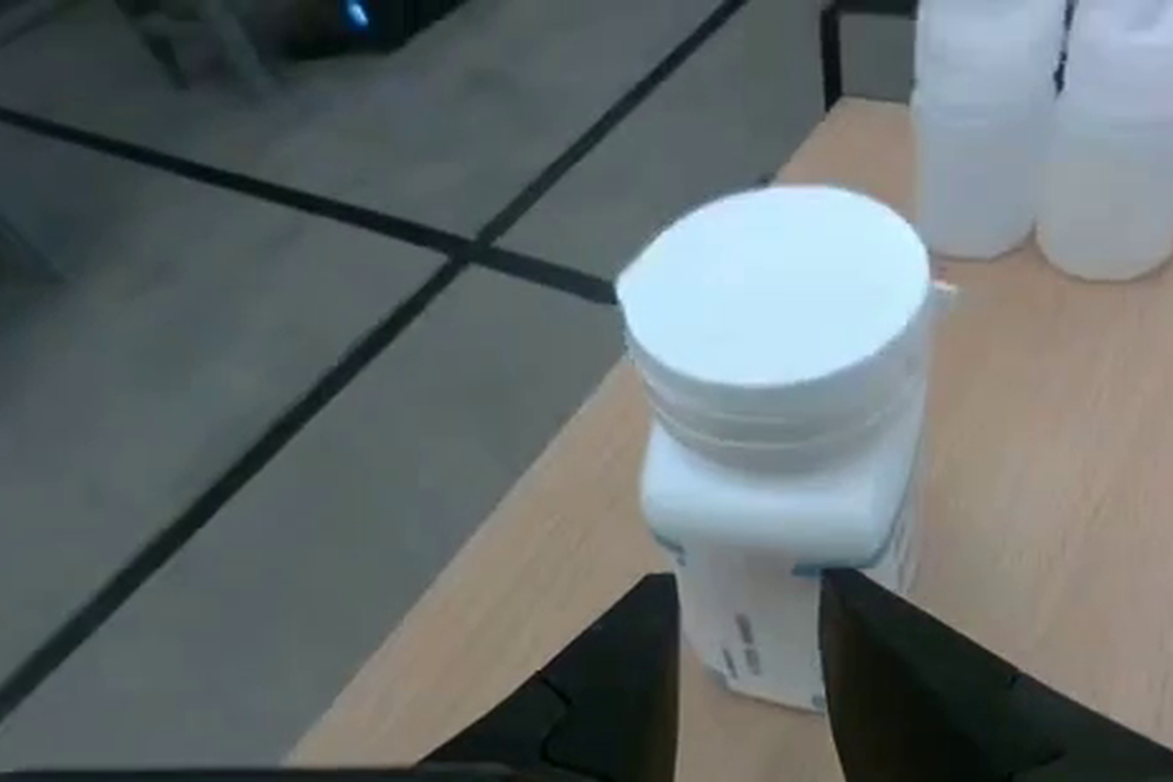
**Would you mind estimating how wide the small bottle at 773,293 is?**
The small bottle at 773,293 is approximately 0.039m in width.

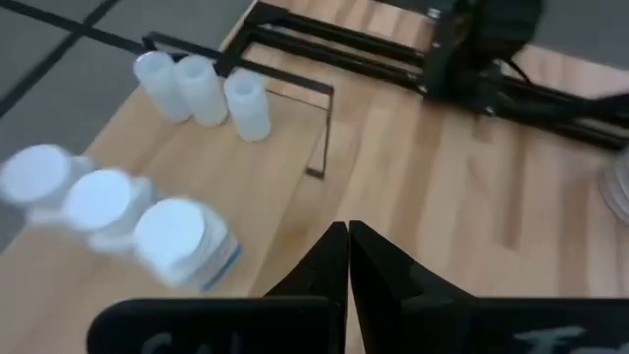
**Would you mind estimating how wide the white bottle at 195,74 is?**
The white bottle at 195,74 is approximately 0.034m in width.

